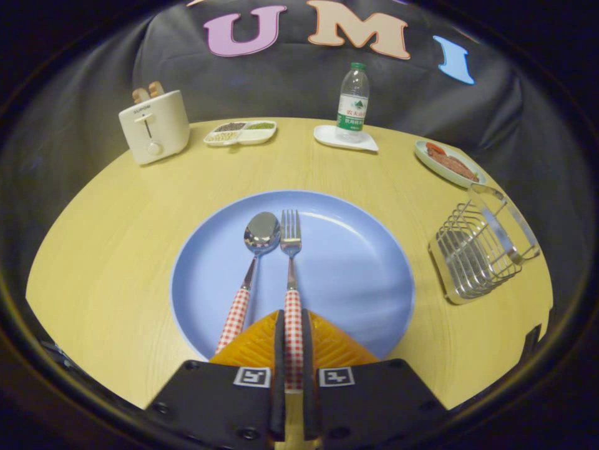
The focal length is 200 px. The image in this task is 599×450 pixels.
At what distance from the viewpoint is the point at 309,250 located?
20.6 cm

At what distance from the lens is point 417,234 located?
24.3cm

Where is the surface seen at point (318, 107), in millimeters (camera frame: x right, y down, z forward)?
(65, -449, 573)

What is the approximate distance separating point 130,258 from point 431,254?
15.23 inches

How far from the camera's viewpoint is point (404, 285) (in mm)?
159

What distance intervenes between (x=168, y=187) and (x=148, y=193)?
0.04 m

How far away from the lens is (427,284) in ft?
0.61

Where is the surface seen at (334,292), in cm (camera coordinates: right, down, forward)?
(3.2, 6.9, 17.4)

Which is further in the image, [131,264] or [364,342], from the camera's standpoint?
[131,264]

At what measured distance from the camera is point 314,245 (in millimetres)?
210

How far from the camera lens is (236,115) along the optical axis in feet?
1.98

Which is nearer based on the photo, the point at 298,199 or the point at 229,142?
the point at 298,199

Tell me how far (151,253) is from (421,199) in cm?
41.5

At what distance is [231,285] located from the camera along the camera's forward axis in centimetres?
17.4

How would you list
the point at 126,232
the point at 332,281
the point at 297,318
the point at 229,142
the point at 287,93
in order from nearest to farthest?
the point at 297,318 → the point at 332,281 → the point at 126,232 → the point at 229,142 → the point at 287,93

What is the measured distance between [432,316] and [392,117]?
2.338ft

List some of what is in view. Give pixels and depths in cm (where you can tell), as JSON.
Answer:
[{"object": "fork", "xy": [291, 250], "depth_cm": 20.2}, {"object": "cream toaster", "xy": [154, 125], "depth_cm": 27.2}, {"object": "round blue plate", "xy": [355, 275], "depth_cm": 18.5}, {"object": "wire cutlery holder", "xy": [477, 247]}, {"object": "water bottle", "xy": [353, 103]}, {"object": "spoon", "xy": [259, 238], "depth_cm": 20.2}]

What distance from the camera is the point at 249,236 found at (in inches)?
8.05
